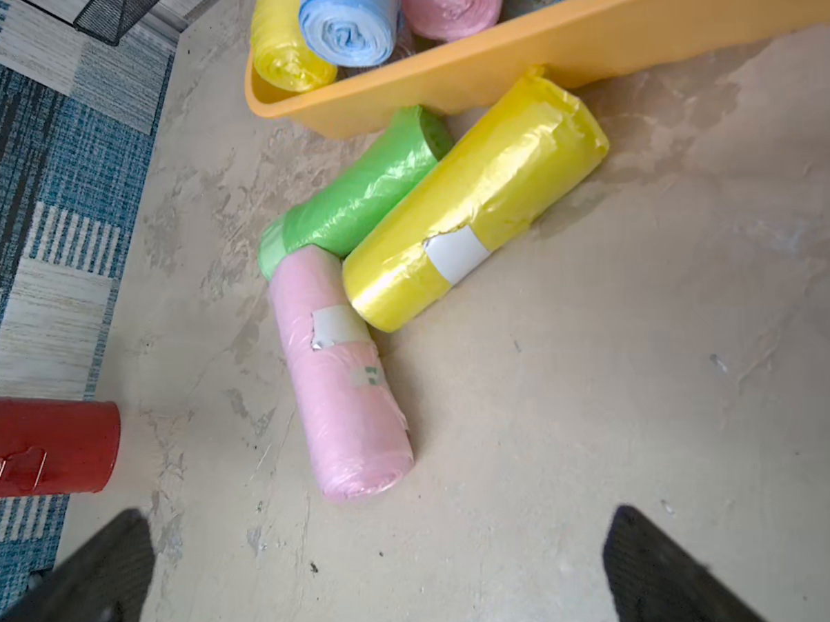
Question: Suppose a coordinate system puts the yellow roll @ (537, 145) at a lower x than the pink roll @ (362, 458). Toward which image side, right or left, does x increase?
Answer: left

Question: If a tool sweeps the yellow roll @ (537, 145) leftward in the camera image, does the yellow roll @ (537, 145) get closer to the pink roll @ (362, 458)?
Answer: yes

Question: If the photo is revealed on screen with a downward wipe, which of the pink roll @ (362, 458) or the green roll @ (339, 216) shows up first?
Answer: the green roll

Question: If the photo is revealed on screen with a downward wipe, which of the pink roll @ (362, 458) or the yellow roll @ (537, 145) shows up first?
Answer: the yellow roll

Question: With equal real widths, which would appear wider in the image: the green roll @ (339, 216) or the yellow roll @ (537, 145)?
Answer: the yellow roll

